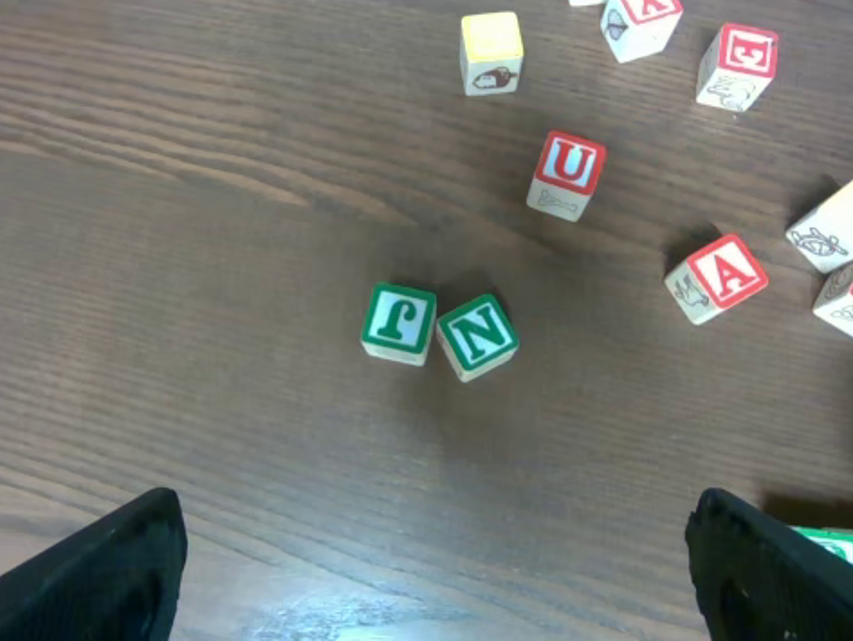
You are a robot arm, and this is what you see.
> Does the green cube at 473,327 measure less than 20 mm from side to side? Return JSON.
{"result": false}
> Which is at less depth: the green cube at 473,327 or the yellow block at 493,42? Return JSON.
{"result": "green cube"}
